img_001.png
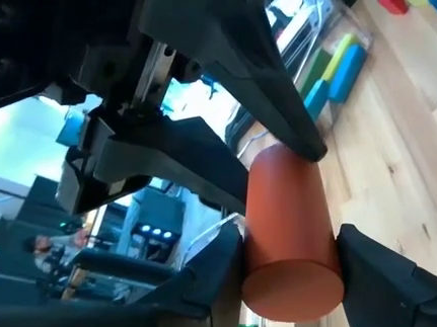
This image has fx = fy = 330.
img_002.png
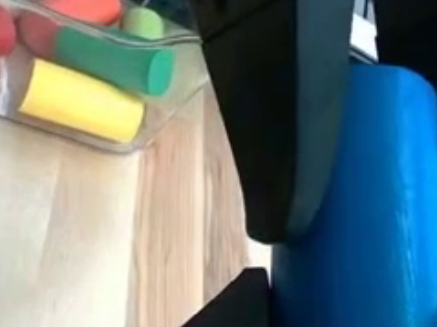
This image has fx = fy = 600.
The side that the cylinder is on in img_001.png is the right.
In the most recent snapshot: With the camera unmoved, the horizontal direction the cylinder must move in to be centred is left.
